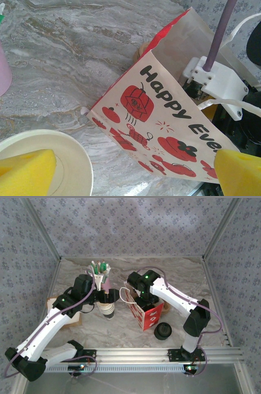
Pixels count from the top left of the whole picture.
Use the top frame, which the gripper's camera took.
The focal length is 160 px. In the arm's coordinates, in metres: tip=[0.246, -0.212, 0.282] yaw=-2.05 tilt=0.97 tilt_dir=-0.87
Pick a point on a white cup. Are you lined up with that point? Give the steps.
White cup: at (69, 163)
Going straight down, the gripper lands at: (69, 165)
Offset right in the picture: about -0.016 m
Offset up in the picture: about 0.001 m
Picture right, in the arm's axes = (cos(yaw), sin(yaw)) = (cos(-2.05), sin(-2.05)) = (-0.461, -0.887)
Picture up, in the arm's axes = (-sin(yaw), cos(yaw)) = (0.887, -0.461)
Move = offset right * picture right + offset up * picture up = -0.016 * (-0.461, -0.887) + 0.001 * (0.887, -0.461) = (0.008, 0.014) m
Goal = tip + move = (0.246, -0.212) + (0.008, 0.014) = (0.254, -0.198) m
Length of the move = sqrt(0.008^2 + 0.014^2) = 0.016 m
Lined up (within 0.02 m)? 0.016 < 0.02, so yes
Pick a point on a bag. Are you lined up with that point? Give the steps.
Bag: at (163, 110)
Going straight down, the gripper lands at: (69, 165)
Offset right in the picture: about 0.059 m
Offset up in the picture: about 0.053 m
Picture right, in the arm's axes = (cos(yaw), sin(yaw)) = (cos(-2.05), sin(-2.05)) = (-0.461, -0.887)
Picture up, in the arm's axes = (-sin(yaw), cos(yaw)) = (0.887, -0.461)
Move = offset right * picture right + offset up * picture up = 0.059 * (-0.461, -0.887) + 0.053 * (0.887, -0.461) = (0.020, -0.077) m
Goal = tip + move = (0.246, -0.212) + (0.020, -0.077) = (0.266, -0.289) m
Length of the move = sqrt(0.020^2 + (-0.077)^2) = 0.080 m
Lined up (within 0.02 m)? 0.080 >= 0.02, so no
